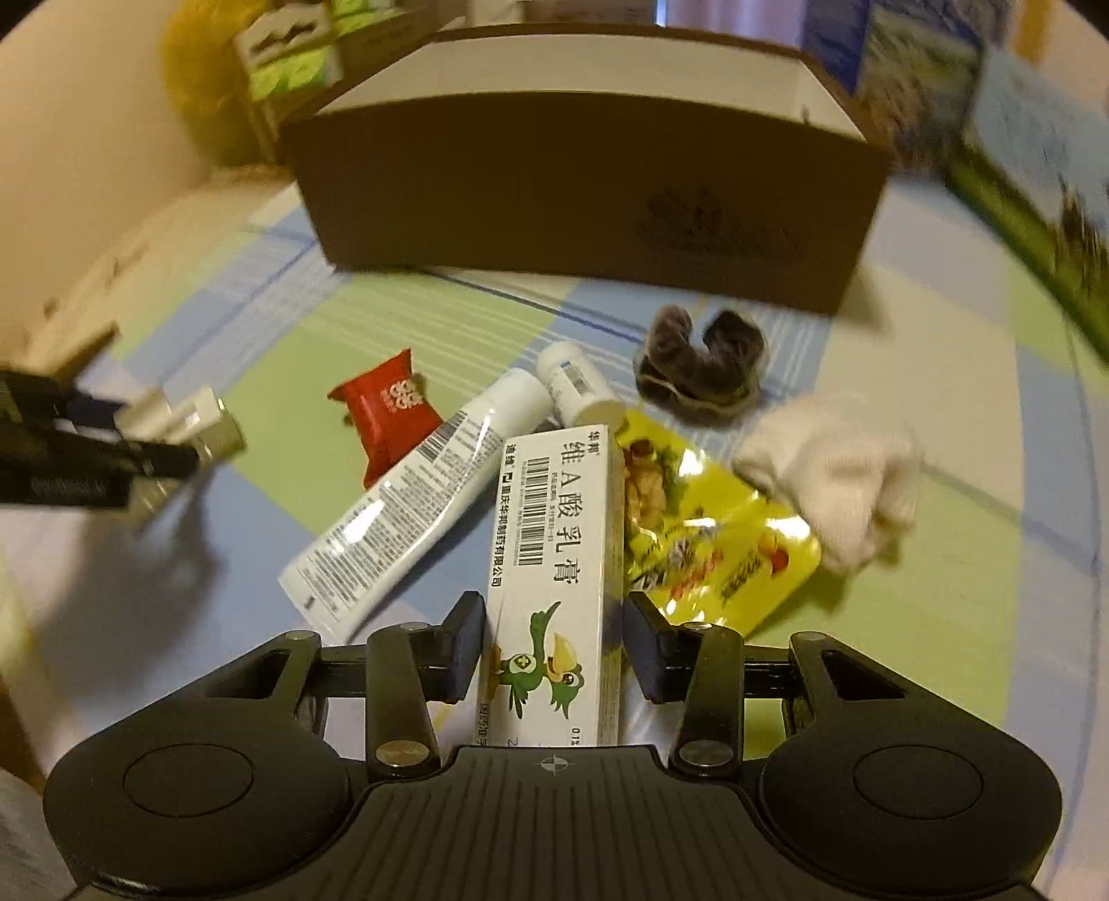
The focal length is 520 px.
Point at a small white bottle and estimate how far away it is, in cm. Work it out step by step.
Pixel: (578, 385)
Edges: (555, 409), (602, 374)
Size in the image = √((602 − 555)² + (409 − 374)²) = 59 px
Real size ≈ 2.5 cm
Depth = focal length × real size / size in the image = 520 × 2.5 / 59 = 22.0 cm
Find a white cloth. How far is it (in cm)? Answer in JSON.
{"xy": [839, 478], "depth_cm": 16.3}
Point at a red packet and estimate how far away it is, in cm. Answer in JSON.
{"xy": [389, 409], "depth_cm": 21.7}
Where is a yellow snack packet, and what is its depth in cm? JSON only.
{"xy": [713, 547], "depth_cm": 18.6}
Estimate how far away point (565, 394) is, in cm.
22.0
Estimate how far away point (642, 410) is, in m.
0.242
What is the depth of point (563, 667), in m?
0.123
